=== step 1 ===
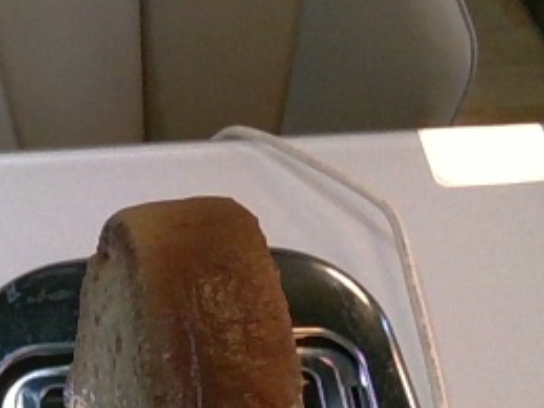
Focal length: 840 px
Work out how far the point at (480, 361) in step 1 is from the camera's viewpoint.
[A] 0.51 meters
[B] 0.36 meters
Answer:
[A] 0.51 meters
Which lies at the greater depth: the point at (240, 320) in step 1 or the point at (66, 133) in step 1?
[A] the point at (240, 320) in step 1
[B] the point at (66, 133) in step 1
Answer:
[B] the point at (66, 133) in step 1
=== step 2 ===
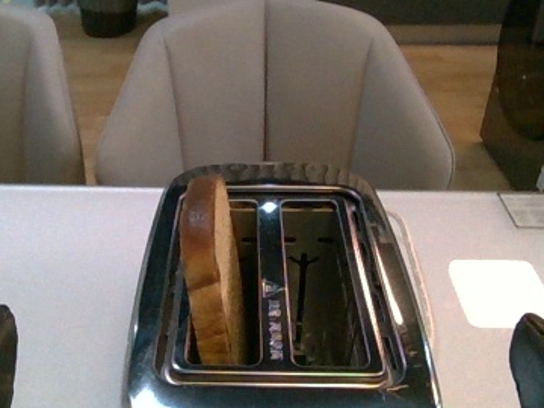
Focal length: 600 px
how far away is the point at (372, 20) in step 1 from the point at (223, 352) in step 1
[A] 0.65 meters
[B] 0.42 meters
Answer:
[A] 0.65 meters
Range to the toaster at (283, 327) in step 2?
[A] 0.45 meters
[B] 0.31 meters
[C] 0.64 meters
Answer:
[B] 0.31 meters
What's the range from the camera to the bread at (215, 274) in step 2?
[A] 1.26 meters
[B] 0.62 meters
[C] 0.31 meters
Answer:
[C] 0.31 meters
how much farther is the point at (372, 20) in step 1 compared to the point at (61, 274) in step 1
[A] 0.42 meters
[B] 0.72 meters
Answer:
[A] 0.42 meters
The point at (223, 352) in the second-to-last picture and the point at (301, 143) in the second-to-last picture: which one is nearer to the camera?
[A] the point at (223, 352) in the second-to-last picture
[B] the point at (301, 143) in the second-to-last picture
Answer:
[A] the point at (223, 352) in the second-to-last picture
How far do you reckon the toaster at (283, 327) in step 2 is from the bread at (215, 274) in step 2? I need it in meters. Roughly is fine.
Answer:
0.04 meters
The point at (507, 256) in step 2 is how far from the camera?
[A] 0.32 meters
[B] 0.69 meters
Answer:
[B] 0.69 meters
